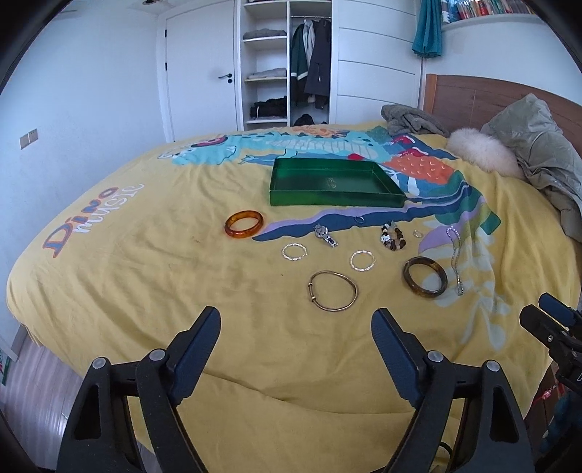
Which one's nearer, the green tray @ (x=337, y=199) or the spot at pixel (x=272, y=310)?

the spot at pixel (x=272, y=310)

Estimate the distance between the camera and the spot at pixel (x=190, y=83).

1.741 m

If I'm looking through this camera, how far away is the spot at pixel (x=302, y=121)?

1.755 m

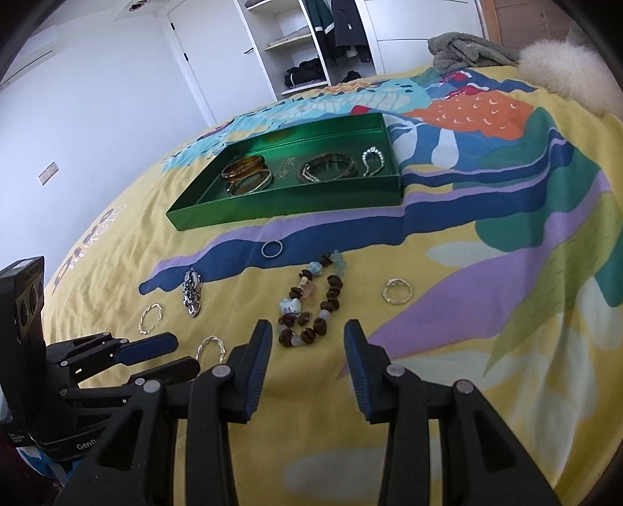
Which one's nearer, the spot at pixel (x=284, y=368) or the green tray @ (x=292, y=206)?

the spot at pixel (x=284, y=368)

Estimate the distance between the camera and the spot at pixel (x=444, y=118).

0.290 m

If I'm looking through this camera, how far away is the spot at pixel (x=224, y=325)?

0.182 m

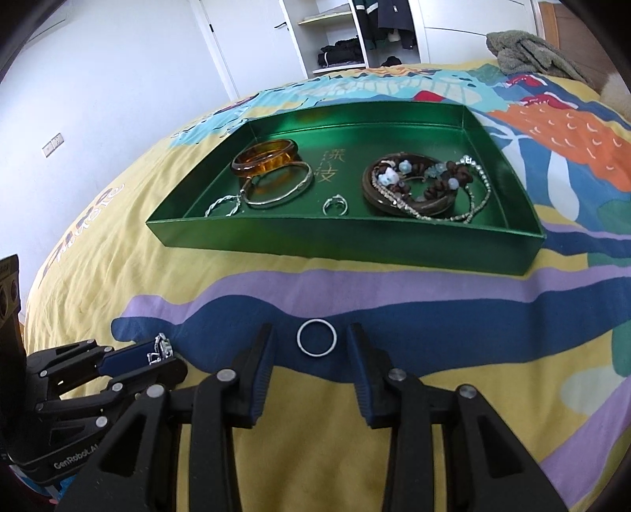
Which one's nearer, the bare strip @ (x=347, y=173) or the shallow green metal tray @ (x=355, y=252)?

the shallow green metal tray

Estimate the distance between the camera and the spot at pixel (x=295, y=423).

0.094 m

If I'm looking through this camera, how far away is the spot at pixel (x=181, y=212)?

0.225 m

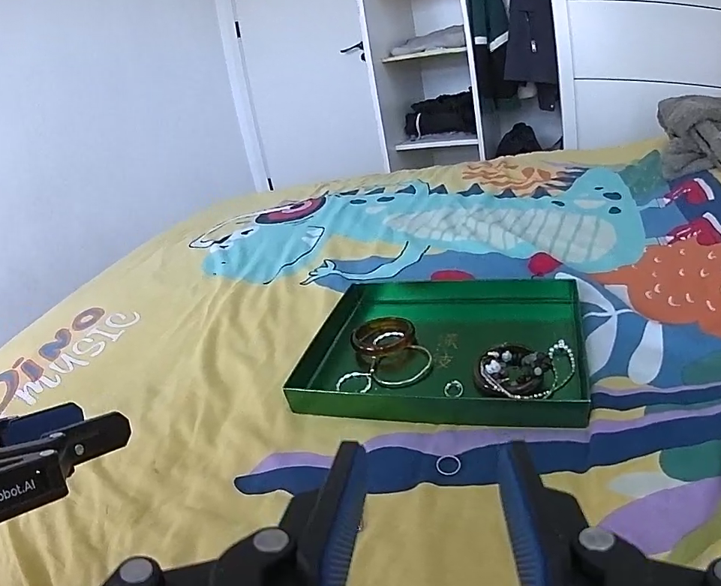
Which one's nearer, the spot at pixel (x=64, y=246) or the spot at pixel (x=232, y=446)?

the spot at pixel (x=232, y=446)

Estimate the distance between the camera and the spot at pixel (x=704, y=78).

1.131 m

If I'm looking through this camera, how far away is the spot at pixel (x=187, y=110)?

2.309 m

